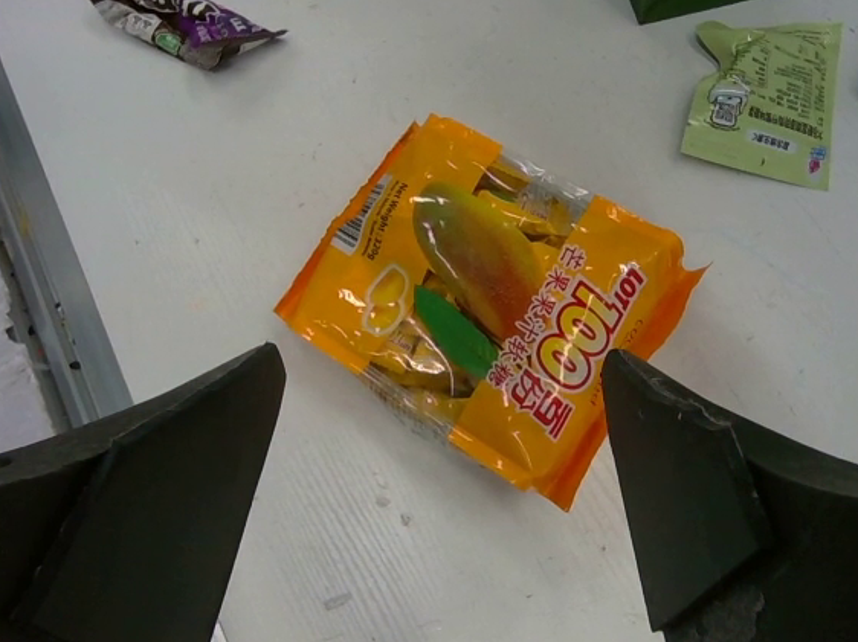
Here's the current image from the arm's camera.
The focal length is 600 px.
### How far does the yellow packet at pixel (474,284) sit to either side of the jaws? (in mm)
9 mm to the right

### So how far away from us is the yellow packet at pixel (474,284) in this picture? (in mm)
about 268 mm

